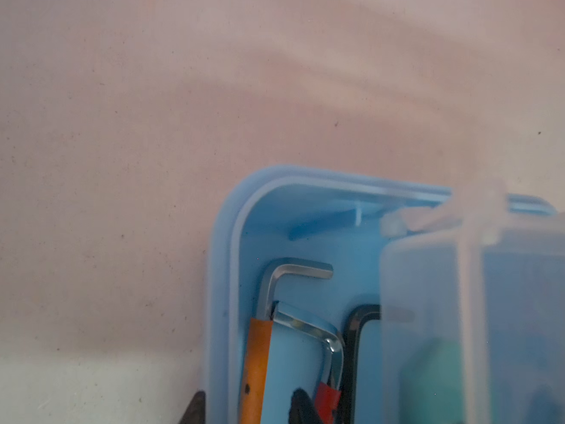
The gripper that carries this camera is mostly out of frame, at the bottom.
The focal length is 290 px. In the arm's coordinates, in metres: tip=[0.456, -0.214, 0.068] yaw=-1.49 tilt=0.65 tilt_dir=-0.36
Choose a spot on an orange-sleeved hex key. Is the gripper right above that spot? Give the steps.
Orange-sleeved hex key: pixel (254, 373)
Where the gripper would land: (212, 368)
Offset right in the image ≈ 0.019 m
Offset up in the image ≈ -0.001 m
Image right, in the arm's axes = (cos(yaw), sin(yaw)) = (cos(-1.49), sin(-1.49)) = (0.081, -0.997)
Image up, in the arm's axes = (-sin(yaw), cos(yaw)) = (0.997, 0.081)
Move = offset right × image right + offset up × image up = 0.019 × (0.081, -0.997) + (-0.001) × (0.997, 0.081) = (0.001, -0.019) m
New position = tip + move = (0.456, -0.214) + (0.001, -0.019) = (0.457, -0.233) m
Distance to move = √(0.001² + (-0.019)²) = 0.019 m
Lined up (within 0.02 m)? 0.019 < 0.02, so yes
